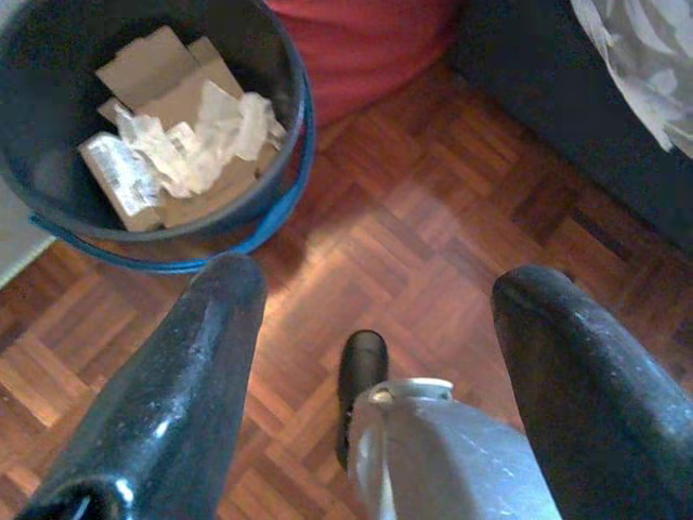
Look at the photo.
- Which has the lower depth value, the point at <173, 67> or the point at <403, 75>?
- the point at <173, 67>
- Can you tell how far the wooden floor @ <433, 217> is from the camera? (in centimeters)
- 70.1 centimetres
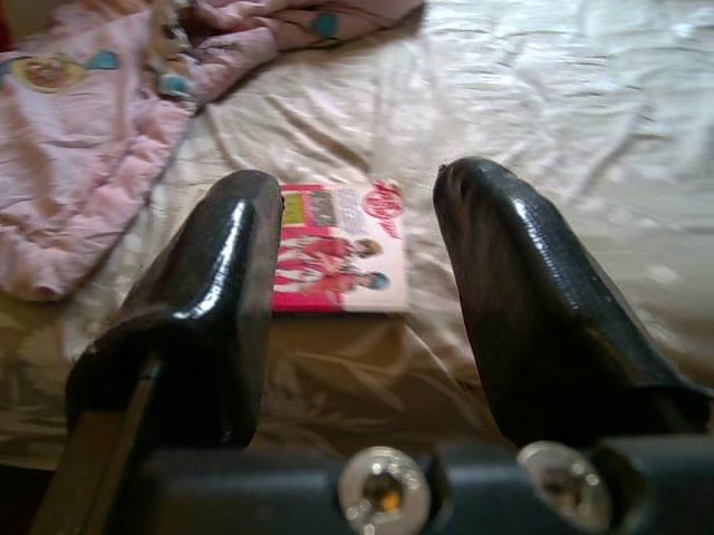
- Which has the lower depth value, the point at <645, 271> or the point at <57, 134>?
- the point at <645, 271>
- Can you tell how far the point at <611, 230> is from the camera? (in centimeters)
- 41.4 centimetres
